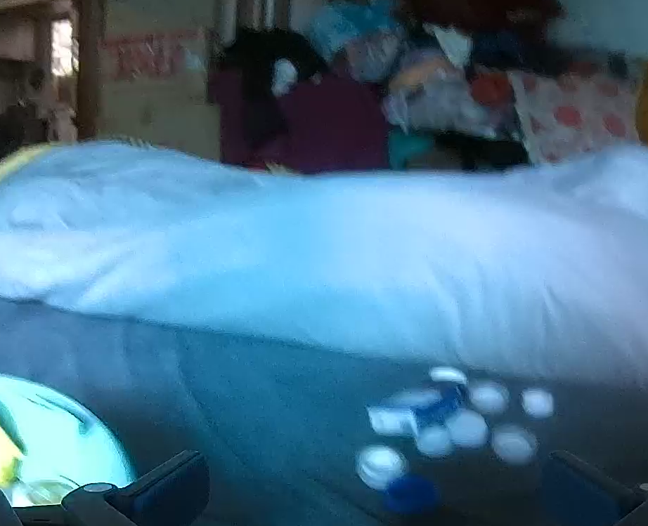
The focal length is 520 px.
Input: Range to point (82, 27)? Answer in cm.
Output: 183.7 cm
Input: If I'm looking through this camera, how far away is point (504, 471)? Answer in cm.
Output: 40.0 cm
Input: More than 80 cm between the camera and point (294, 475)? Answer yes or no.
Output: no
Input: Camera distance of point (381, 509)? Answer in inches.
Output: 14.3 in
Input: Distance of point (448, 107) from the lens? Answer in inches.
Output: 67.6 in
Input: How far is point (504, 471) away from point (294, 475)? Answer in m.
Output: 0.177 m
